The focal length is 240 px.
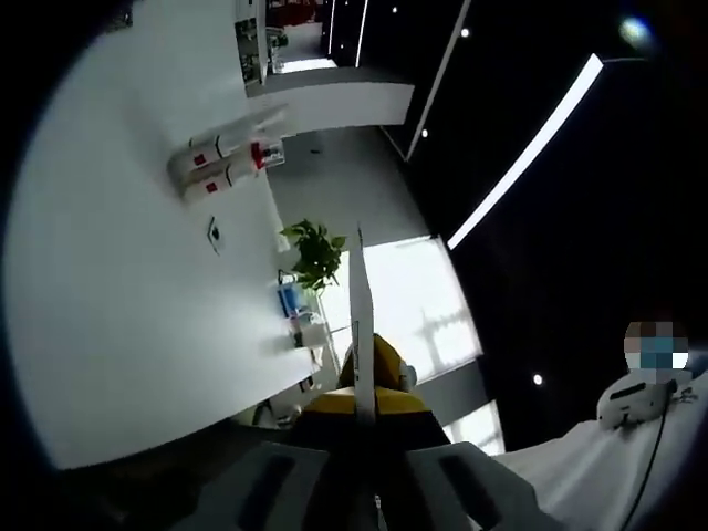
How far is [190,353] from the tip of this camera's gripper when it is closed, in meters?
0.224

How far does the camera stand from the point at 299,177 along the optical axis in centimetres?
290.8

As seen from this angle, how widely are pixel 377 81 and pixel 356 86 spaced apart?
275mm

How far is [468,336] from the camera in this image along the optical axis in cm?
281.5

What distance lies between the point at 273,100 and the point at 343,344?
9.447 feet

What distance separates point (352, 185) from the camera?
3.042 m

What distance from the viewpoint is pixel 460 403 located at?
2557mm

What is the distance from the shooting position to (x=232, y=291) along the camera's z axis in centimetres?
41.7

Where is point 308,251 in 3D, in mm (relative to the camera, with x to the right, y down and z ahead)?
(-290, -147, 1162)

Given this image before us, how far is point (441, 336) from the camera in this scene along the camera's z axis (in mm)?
2742

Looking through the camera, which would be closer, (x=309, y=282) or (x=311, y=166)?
(x=309, y=282)

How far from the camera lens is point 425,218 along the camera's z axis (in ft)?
10.314

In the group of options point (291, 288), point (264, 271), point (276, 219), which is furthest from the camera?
point (276, 219)

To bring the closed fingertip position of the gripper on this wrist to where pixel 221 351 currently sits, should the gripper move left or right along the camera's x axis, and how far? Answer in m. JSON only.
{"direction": "left", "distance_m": 0.217}

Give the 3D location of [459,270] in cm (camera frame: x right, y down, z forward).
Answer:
(130.0, -13.9, 303.2)

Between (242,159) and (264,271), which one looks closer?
(242,159)

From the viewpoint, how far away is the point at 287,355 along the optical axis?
0.779 m

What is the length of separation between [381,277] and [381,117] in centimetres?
214.0

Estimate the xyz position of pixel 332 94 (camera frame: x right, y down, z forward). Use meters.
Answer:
(-0.376, -2.142, 2.043)

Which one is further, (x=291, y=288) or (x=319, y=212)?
(x=319, y=212)

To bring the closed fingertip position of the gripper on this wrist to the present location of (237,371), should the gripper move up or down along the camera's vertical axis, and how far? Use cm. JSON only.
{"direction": "down", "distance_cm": 10.2}

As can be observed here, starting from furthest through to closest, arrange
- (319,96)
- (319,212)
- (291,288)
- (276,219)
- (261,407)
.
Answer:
(319,212), (319,96), (276,219), (261,407), (291,288)

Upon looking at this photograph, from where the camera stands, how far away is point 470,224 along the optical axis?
7.374ft

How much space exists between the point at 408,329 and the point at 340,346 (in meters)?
0.832

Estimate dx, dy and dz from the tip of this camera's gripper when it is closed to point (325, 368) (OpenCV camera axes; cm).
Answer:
(-41.4, 88.6, 221.1)

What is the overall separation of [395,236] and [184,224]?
2.844 metres

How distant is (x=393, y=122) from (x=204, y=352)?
3.398 metres
